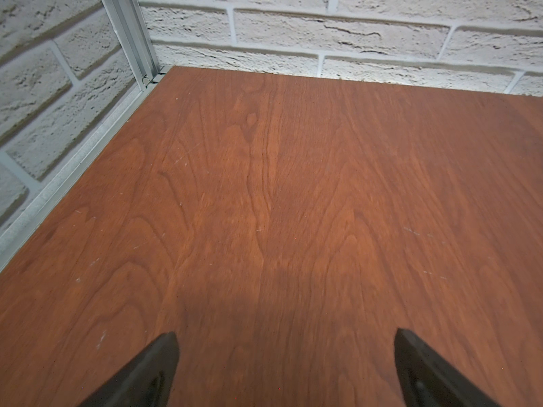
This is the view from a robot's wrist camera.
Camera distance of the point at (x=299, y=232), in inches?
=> 7.5 inches
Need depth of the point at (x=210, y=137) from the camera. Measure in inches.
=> 10.7 inches
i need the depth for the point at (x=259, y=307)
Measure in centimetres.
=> 15.6 centimetres
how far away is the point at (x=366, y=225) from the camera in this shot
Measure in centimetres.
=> 19.3 centimetres
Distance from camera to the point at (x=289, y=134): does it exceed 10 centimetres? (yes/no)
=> yes
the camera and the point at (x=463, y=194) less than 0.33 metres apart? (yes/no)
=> yes
